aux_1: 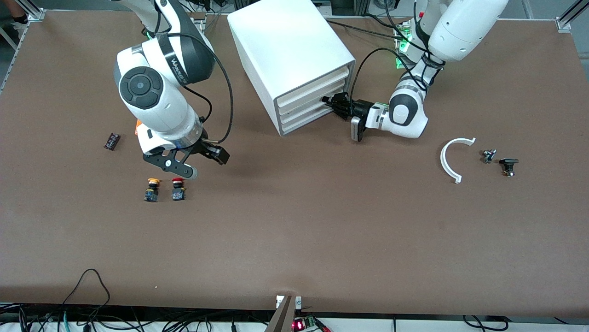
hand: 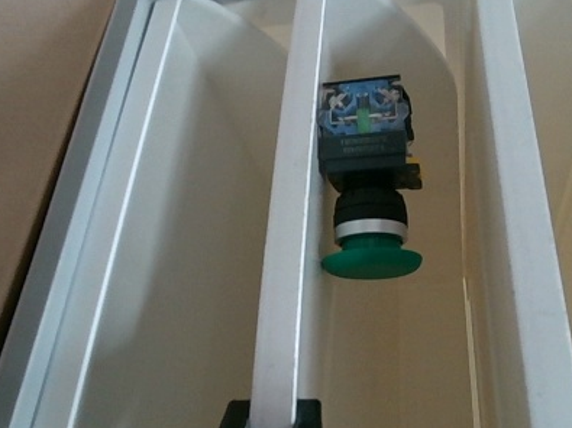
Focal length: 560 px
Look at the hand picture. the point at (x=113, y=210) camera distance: 19.5 cm.
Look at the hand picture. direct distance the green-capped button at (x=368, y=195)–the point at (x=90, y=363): 10.7 cm.
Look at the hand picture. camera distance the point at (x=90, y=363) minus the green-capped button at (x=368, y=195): -3.4 cm.
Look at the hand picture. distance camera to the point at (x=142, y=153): 20.9 cm.
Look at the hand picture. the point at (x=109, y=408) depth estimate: 17.3 cm.
